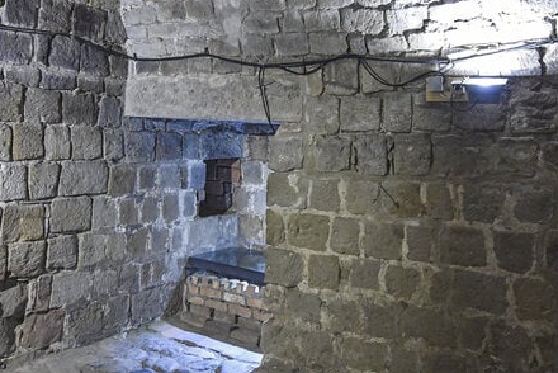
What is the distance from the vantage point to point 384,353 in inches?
164

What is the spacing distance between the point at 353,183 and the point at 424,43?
41.0 inches

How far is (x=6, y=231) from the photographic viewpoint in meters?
4.91

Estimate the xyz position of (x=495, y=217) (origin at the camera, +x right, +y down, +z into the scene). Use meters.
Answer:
(1.32, 0.19, 3.65)

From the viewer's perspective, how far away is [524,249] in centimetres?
356

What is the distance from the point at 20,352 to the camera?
5101 millimetres

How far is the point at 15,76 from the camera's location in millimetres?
4841

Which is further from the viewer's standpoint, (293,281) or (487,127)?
(293,281)

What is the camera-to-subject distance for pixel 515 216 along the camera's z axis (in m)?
3.58

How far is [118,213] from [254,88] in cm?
183

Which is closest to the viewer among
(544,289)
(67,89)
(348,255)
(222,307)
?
(544,289)

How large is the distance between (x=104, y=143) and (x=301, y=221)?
2.00 metres

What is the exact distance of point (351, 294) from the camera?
14.1 ft

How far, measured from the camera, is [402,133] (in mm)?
4010

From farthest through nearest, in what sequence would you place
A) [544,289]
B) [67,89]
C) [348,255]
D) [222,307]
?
[222,307]
[67,89]
[348,255]
[544,289]

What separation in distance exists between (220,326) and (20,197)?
221cm

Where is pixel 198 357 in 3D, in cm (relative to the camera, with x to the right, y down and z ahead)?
(-67, 148, 549)

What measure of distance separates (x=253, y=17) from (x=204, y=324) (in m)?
3.09

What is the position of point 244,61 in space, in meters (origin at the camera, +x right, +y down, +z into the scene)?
(-0.24, -0.94, 4.81)

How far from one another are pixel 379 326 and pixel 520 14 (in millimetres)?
2193

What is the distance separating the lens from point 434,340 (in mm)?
3940

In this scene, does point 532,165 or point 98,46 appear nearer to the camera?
point 532,165

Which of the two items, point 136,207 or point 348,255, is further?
point 136,207
